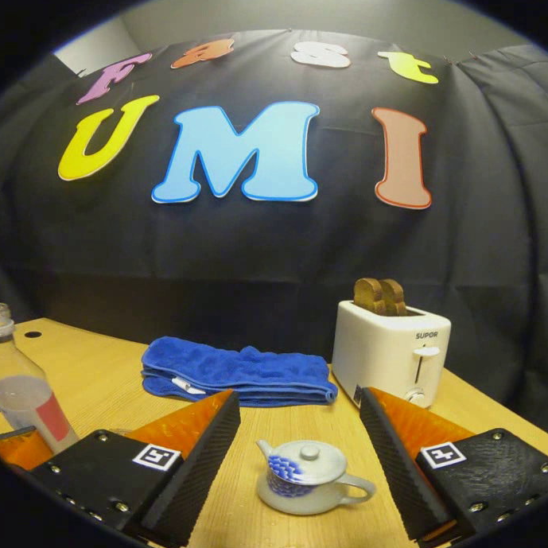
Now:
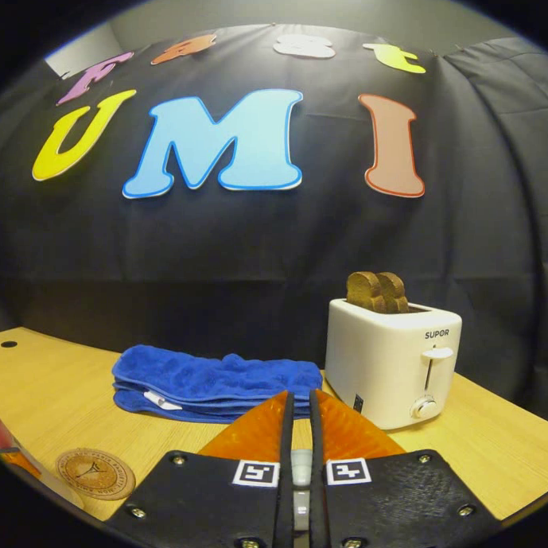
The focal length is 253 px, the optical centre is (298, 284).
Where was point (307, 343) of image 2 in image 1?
[316, 339]
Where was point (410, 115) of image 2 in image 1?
[421, 128]
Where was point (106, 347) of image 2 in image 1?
[131, 339]
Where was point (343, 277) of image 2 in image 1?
[352, 281]
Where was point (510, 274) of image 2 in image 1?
[507, 283]
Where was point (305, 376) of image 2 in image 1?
[314, 368]
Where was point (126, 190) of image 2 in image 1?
[154, 195]
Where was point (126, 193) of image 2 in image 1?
[154, 198]
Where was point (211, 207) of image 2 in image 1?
[234, 214]
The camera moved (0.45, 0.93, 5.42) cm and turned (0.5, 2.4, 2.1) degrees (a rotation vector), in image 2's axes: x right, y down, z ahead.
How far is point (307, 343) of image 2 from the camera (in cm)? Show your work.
Same point in image 1: (316, 339)
Lens distortion: too large to triangulate
Depth ≈ 47.0 cm
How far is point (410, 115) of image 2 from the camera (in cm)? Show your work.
Same point in image 1: (421, 128)
Lens distortion: too large to triangulate
Depth ≈ 48.1 cm
